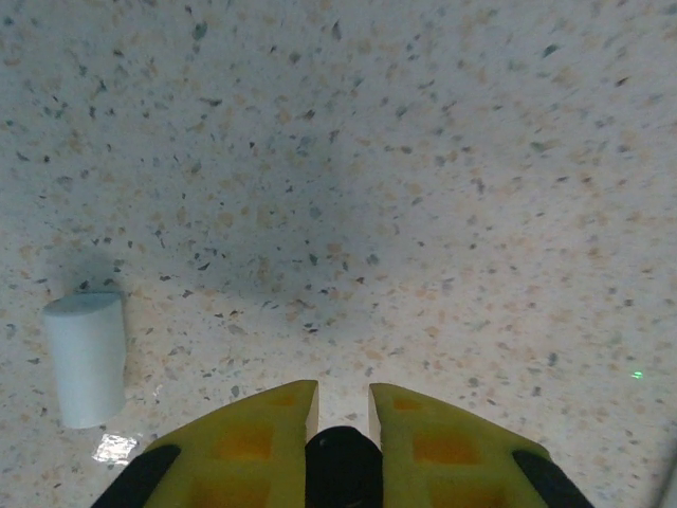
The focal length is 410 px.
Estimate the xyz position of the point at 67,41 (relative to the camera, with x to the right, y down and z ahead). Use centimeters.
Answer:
(-6.5, -5.0, 9.7)

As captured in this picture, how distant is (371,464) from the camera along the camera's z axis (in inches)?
2.88

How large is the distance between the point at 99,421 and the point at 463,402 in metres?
0.10

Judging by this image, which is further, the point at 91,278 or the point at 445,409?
the point at 91,278

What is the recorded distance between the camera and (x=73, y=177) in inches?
4.06

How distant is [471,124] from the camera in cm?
11.3

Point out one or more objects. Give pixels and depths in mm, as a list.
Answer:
- white cap (85, 359): 99 mm

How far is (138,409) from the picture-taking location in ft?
0.39

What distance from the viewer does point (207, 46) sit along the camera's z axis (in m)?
0.10

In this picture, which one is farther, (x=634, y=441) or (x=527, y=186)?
(x=634, y=441)

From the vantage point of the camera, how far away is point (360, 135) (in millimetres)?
110

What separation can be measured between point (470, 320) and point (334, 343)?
1.63 inches

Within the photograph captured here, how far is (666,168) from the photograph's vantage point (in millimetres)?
122

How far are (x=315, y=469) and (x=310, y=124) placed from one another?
8.0cm

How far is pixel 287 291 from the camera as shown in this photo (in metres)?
0.12

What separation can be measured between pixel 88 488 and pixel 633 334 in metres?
0.17

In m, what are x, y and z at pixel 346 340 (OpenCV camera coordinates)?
(0.002, 0.025, 0.121)
